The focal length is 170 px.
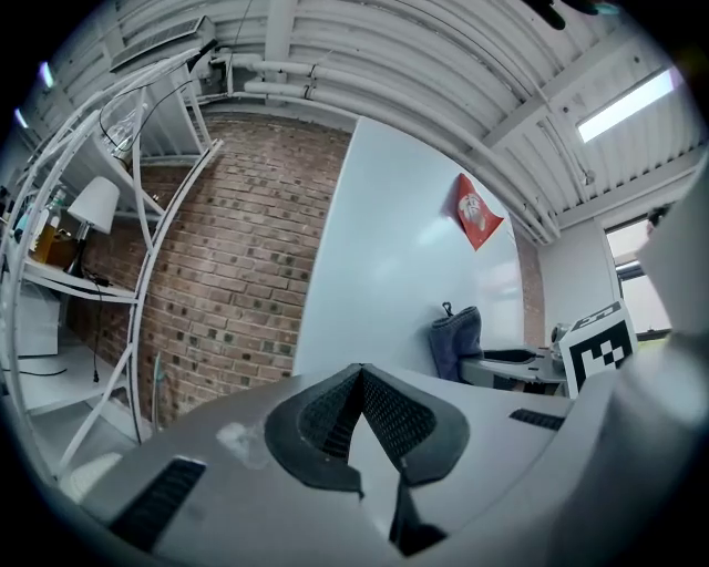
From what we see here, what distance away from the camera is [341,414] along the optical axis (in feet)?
0.27

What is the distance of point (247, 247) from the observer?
2.337 feet

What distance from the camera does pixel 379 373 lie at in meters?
0.09

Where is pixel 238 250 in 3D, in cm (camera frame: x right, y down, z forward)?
(-56.6, -15.1, 69.6)

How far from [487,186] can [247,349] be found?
2234 mm

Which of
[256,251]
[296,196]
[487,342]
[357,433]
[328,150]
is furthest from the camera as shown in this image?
[328,150]

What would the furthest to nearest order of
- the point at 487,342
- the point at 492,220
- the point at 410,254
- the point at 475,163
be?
the point at 475,163, the point at 492,220, the point at 487,342, the point at 410,254

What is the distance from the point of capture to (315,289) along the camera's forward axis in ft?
0.56

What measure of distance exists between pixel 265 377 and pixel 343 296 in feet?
2.38

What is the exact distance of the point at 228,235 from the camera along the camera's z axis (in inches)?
27.18

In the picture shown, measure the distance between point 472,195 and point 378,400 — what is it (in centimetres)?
40.8

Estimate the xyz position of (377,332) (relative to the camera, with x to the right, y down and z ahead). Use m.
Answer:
(0.022, 0.056, 0.181)

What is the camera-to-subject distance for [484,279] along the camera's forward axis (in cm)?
26.7

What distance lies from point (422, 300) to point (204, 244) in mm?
964

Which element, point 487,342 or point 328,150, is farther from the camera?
point 328,150

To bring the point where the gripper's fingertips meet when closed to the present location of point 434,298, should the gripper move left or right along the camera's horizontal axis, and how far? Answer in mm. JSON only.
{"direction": "right", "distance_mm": 97}

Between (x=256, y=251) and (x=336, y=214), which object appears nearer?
(x=336, y=214)

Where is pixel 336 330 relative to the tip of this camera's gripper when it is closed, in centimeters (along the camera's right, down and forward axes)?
(-3.0, -0.4, 5.8)

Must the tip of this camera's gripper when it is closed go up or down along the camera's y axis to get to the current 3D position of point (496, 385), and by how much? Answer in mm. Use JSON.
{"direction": "down", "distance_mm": 55}

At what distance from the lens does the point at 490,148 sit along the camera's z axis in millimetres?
1013

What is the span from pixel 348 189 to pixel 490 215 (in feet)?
1.06

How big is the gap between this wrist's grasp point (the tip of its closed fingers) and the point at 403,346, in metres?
0.09

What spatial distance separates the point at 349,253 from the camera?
189mm

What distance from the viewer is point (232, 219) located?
70.6 centimetres

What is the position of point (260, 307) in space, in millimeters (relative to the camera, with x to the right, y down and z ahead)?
(-432, 111, 686)

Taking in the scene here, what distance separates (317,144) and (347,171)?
112.1 cm

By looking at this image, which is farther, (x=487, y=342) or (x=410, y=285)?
(x=487, y=342)
